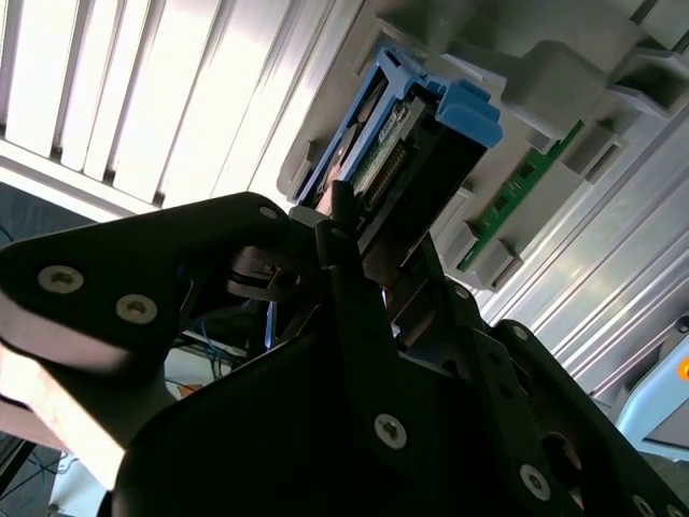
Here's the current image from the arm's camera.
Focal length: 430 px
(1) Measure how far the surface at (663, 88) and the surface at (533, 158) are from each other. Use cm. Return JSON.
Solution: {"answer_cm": 8.5}
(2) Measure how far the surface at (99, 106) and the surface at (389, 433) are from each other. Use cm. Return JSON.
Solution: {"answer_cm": 32.9}
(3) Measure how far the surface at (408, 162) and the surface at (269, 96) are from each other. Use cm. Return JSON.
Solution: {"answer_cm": 20.7}
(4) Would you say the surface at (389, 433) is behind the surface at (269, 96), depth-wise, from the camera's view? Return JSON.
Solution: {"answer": false}
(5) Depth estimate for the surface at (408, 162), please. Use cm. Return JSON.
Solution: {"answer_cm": 12.6}
